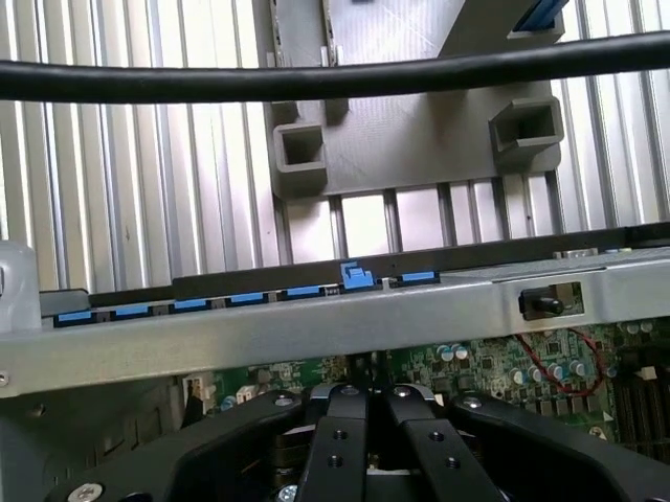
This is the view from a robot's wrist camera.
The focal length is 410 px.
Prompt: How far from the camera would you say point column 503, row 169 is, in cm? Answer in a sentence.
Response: I'd say 29.6 cm.

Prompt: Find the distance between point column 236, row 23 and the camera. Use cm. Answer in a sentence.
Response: The depth is 30.2 cm.

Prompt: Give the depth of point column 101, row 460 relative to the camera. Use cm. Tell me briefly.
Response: 17.5 cm from the camera.

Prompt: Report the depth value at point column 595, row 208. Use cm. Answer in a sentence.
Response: I'd estimate 30.0 cm.

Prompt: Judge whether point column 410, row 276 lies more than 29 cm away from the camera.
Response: No.

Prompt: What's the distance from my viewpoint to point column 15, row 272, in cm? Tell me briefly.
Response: Approximately 15.3 cm.

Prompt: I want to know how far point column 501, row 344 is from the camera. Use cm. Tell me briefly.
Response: Close to 27.3 cm.

